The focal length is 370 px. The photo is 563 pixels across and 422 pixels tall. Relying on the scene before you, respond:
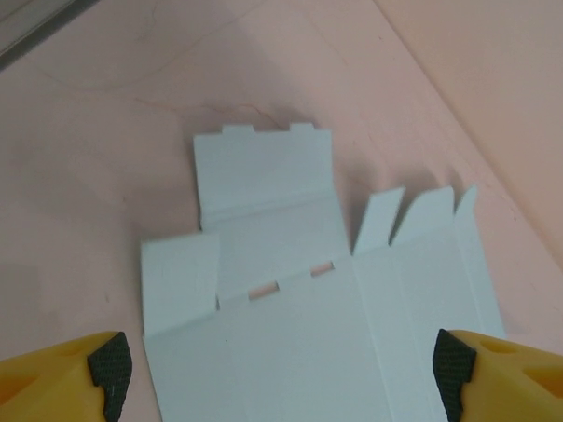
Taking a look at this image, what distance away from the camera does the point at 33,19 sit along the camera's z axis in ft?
0.51

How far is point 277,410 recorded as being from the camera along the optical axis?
18.6 cm

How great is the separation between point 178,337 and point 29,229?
2.93 inches

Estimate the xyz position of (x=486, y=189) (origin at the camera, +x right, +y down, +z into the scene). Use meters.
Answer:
(0.212, -0.022, 0.381)

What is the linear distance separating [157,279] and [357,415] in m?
0.15

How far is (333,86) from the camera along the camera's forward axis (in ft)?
0.85

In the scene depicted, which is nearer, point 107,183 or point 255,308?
point 107,183

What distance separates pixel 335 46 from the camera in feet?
0.89

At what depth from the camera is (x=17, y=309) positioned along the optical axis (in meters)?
0.13

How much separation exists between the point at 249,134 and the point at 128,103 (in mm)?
61

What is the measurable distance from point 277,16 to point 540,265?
413mm

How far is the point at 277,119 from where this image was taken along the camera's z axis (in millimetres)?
222

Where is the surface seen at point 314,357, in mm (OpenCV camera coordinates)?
(19, 83, 207)

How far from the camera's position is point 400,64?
0.32 m

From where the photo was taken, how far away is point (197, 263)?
0.511 feet

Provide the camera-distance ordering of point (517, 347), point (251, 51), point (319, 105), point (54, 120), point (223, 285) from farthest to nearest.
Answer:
point (319, 105) → point (251, 51) → point (223, 285) → point (54, 120) → point (517, 347)

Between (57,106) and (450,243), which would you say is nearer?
(57,106)

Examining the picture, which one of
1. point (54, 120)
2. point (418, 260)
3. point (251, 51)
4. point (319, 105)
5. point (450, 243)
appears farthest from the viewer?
point (450, 243)

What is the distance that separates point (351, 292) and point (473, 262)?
16.6 cm

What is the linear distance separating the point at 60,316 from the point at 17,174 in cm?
5.6

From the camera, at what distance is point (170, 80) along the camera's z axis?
183mm

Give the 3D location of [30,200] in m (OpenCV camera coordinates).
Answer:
(-0.097, -0.004, 0.138)

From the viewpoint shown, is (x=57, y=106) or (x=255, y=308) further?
(x=255, y=308)
